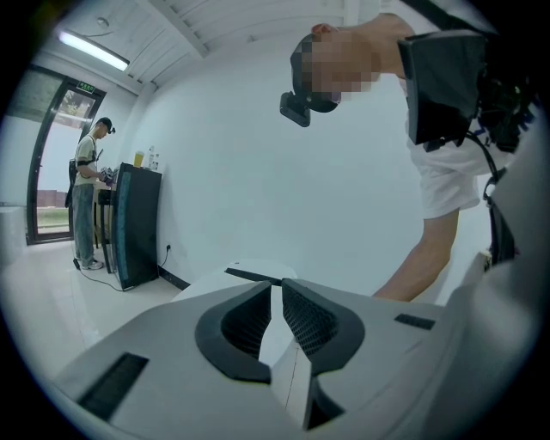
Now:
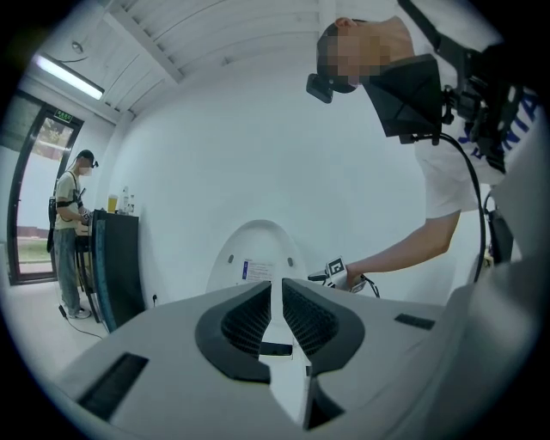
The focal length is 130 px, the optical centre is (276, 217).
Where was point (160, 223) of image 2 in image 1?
[182, 178]
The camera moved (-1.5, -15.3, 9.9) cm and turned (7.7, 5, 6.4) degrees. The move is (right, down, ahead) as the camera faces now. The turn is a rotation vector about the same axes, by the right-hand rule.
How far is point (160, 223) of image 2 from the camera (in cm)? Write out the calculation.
Same point in image 1: (182, 178)
Lens distortion: too large to triangulate
Depth by eye: about 77.8 cm
